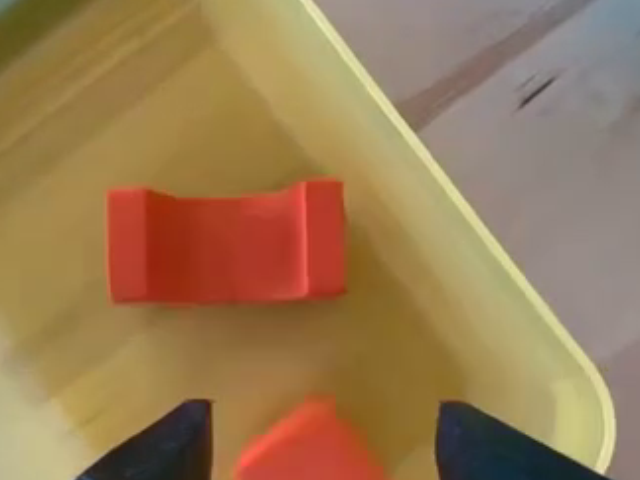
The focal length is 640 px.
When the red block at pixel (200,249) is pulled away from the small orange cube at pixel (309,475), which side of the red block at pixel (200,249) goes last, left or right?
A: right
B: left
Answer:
A
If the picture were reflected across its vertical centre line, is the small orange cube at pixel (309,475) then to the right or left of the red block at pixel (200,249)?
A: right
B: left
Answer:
B
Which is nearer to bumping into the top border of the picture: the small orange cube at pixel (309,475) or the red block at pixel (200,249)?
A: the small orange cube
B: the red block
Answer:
B
